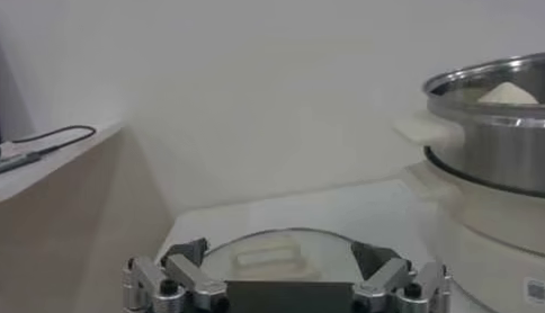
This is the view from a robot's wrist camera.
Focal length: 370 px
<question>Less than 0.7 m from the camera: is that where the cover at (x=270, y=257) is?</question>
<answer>yes</answer>
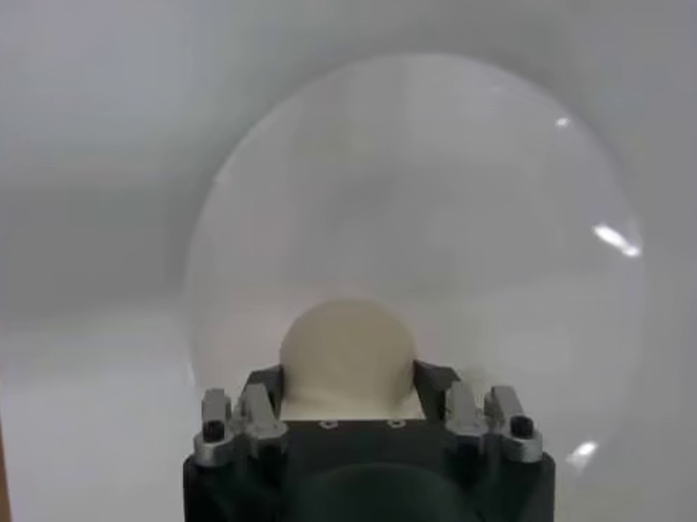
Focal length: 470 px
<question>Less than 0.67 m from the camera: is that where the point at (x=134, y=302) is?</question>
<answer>yes</answer>
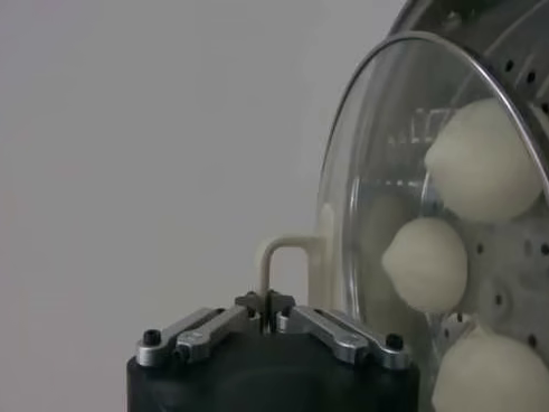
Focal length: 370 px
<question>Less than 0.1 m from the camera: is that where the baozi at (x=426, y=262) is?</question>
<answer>no</answer>
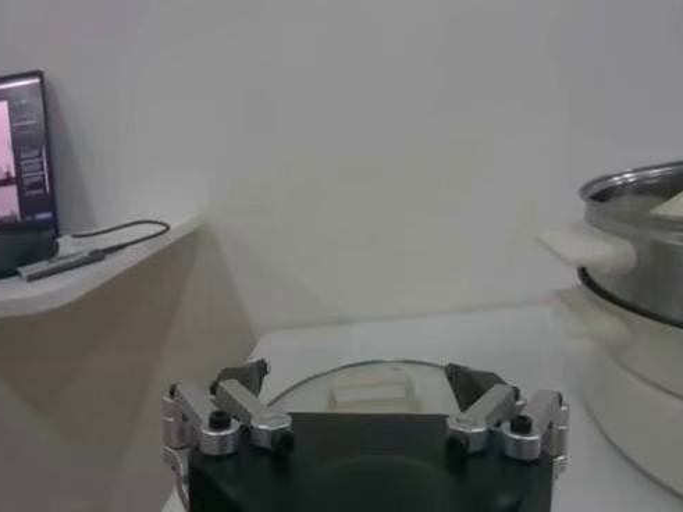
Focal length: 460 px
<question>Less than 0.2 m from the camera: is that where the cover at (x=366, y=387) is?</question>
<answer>no</answer>
